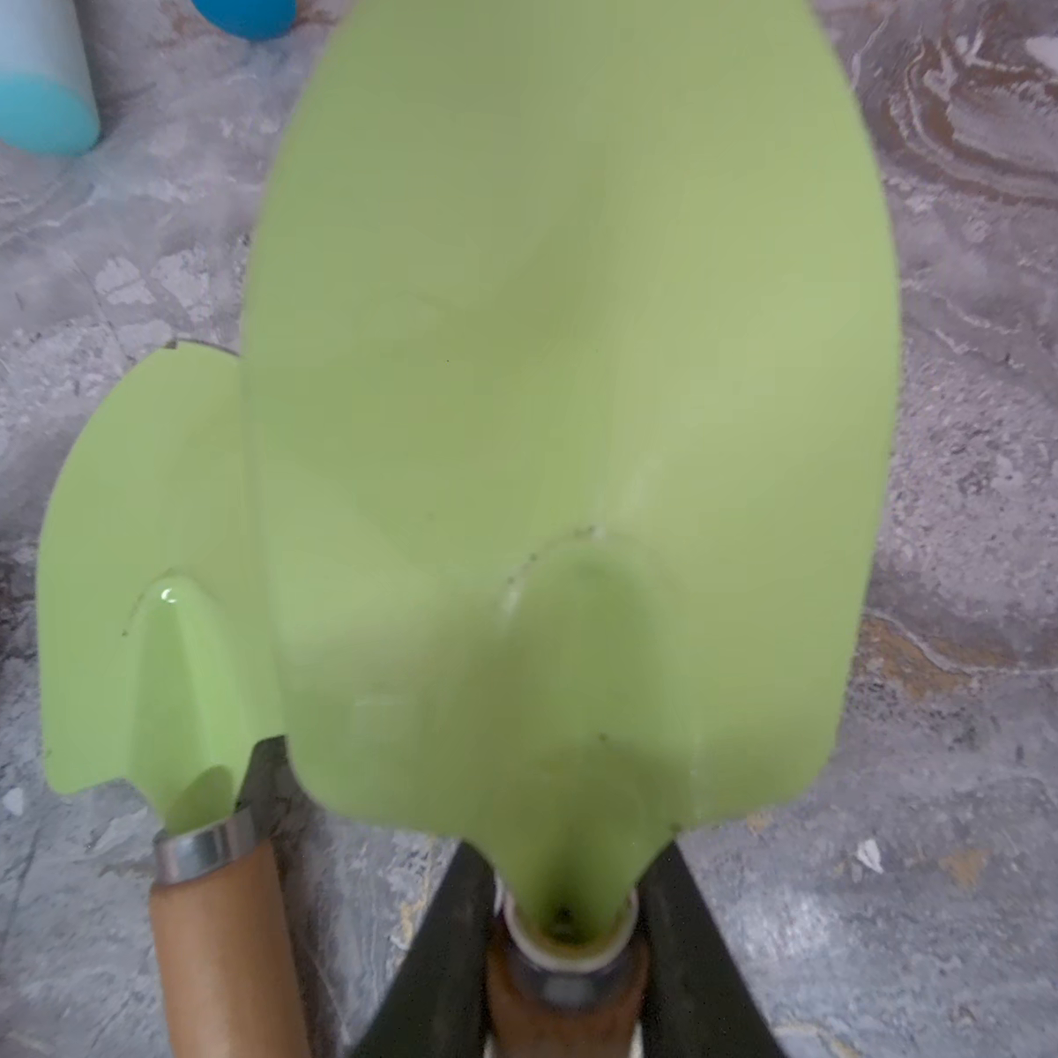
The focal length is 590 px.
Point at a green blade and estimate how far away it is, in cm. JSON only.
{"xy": [161, 707], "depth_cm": 13.1}
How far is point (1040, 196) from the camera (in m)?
0.150
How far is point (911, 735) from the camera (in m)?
0.137
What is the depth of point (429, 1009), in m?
0.061
